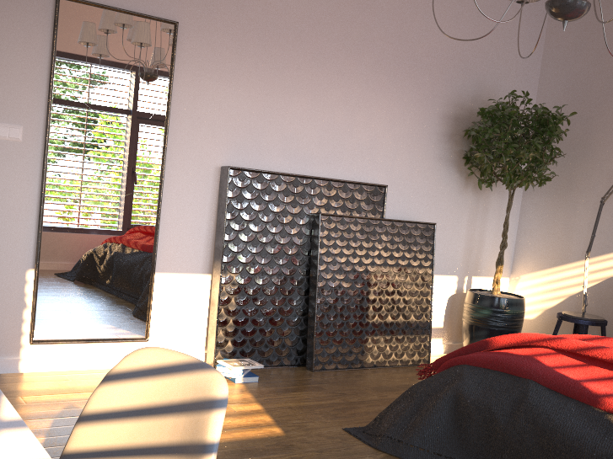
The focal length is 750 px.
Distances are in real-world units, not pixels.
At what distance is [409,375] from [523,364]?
1.77 meters

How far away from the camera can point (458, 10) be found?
17.9 feet

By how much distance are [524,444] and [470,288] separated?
290cm

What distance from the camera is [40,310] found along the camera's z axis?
401 centimetres

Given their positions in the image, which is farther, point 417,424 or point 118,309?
point 118,309

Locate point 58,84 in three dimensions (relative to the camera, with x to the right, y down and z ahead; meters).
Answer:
(-1.31, -0.76, 3.95)

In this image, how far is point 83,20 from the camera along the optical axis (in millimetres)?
3980

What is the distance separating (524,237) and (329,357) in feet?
7.07

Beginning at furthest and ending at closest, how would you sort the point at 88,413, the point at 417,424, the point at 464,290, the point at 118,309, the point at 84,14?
the point at 464,290, the point at 118,309, the point at 84,14, the point at 417,424, the point at 88,413

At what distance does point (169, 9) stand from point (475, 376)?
2601 millimetres

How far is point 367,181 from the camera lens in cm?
519

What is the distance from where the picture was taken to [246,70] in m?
4.57

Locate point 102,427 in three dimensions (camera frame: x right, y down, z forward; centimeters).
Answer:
(-37, 36, 132)

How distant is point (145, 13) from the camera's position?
4.18 meters

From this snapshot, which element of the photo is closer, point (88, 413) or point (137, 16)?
point (88, 413)

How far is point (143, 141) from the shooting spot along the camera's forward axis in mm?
4239

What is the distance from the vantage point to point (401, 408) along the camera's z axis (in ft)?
11.6

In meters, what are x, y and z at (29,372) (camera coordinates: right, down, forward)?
(-1.51, 0.78, 4.01)

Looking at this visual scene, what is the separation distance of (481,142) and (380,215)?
0.89 m

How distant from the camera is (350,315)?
16.2 ft

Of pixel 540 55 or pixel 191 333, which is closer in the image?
pixel 191 333

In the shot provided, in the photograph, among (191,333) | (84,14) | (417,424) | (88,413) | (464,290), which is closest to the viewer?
(88,413)

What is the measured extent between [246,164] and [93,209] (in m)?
1.01
